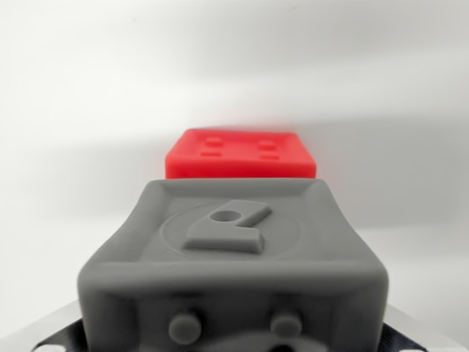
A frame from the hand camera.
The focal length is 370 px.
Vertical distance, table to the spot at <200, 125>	0.0 cm
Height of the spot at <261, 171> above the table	5.2 cm
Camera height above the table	17.9 cm
